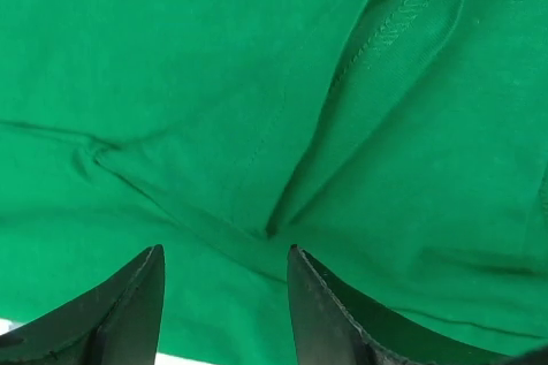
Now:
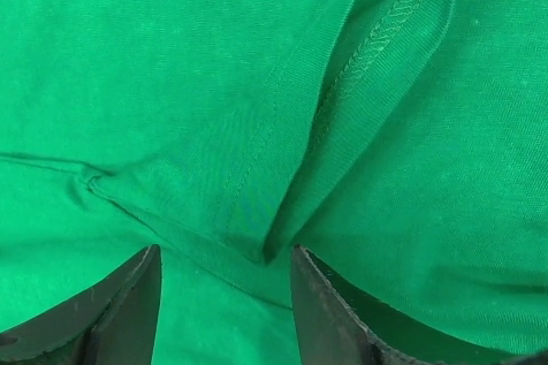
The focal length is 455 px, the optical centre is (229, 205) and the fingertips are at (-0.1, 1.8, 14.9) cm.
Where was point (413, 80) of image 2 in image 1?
[418, 74]
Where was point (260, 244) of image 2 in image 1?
[264, 223]
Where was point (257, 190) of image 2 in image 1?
[263, 171]
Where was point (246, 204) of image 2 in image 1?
[253, 183]
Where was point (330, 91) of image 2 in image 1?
[339, 80]
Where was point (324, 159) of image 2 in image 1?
[328, 144]
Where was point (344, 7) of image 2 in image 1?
[359, 1]
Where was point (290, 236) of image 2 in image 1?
[291, 216]
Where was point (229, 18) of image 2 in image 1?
[243, 1]
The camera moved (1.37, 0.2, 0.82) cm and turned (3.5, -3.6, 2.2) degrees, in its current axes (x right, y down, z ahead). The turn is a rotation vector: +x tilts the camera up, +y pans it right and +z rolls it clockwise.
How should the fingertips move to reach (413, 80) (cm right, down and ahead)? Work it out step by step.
In image 1: (418, 74)
Lens distortion: small
Without the rotation = (418, 74) rotated by (-3.5, 3.6, -2.2) degrees = (444, 93)
Shift in x = 444 - 413 = 31 px
Pixels from centre = 444 - 229 = 215 px
Depth = (focal length · move right - pixels from centre · move ahead) / shift = (455 · 1.37 - 215 · 0.82) / 31 = (623.35 - 176.3) / 31 = 447.05 / 31 = 14.4 cm
Right of the camera = (x - centre x) · depth / focal length = (413 - 229) · 14.4 / 455 = 5.8 cm
Down from the camera = (y - centre y) · depth / focal length = (80 - 205) · 14.4 / 455 = -4.0 cm
From the fingertips = (right, down, depth) - fingertips = (5.8, -4.0, 14.4) - (-0.1, 1.8, 14.9) = (5.9, -5.8, -0.5) cm
Would the fingertips close on that exact spot? no
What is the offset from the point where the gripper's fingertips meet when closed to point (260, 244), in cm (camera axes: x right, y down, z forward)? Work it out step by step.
In image 1: (264, 223)
Lens distortion: small
Without the rotation = (264, 223) rotated by (-3.5, 3.6, -2.2) degrees = (294, 249)
Shift in x = 294 - 260 = 34 px
Pixels from centre = 294 - 229 = 65 px
Depth = (focal length · move right - pixels from centre · move ahead) / shift = (455 · 1.37 - 65 · 0.82) / 34 = (623.35 - 53.3) / 34 = 570.05 / 34 = 16.8 cm
Right of the camera = (x - centre x) · depth / focal length = (260 - 229) · 16.8 / 455 = 1.1 cm
Down from the camera = (y - centre y) · depth / focal length = (244 - 205) · 16.8 / 455 = 1.4 cm
From the fingertips = (right, down, depth) - fingertips = (1.1, 1.4, 16.8) - (-0.1, 1.8, 14.9) = (1.2, -0.4, 1.9) cm
Would the fingertips close on that exact spot? maybe
